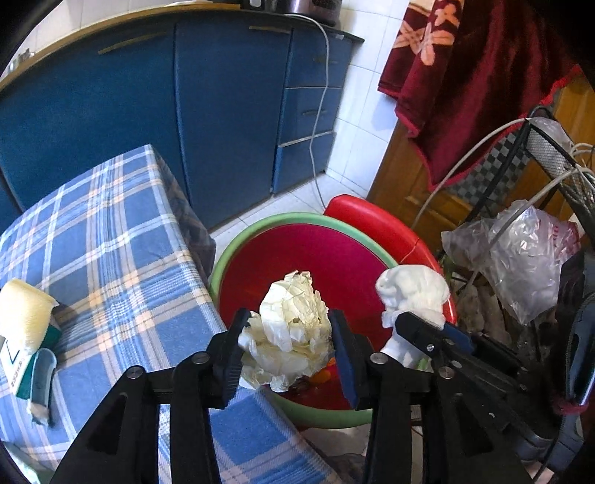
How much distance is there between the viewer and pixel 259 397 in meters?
0.12

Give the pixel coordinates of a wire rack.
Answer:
[558,149]

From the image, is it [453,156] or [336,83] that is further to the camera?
[336,83]

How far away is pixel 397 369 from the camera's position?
0.226 feet

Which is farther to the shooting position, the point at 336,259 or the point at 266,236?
the point at 336,259

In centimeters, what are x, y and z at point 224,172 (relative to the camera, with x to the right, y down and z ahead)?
(-22.8, -27.2, 71.1)

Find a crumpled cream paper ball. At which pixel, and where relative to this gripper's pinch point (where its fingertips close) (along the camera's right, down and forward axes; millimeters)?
(290, 331), offset (-1, -2, -38)

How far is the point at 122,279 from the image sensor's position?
14.2cm

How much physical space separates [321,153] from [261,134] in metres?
0.43

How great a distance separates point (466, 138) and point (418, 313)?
0.71 metres

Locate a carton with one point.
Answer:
(19, 369)

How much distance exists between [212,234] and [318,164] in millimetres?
645

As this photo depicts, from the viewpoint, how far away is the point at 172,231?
0.17 m

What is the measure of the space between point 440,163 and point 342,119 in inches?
21.13

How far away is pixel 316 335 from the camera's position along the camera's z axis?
102mm

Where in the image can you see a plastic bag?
(521, 253)

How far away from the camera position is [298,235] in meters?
0.30

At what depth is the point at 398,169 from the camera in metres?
0.81

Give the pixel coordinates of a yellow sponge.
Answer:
[22, 313]

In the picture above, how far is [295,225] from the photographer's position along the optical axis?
29.3cm

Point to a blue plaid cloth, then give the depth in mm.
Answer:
[112, 231], 165 mm

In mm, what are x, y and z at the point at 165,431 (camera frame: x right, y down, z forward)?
(-75, 104, 90)

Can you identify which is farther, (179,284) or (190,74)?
(190,74)
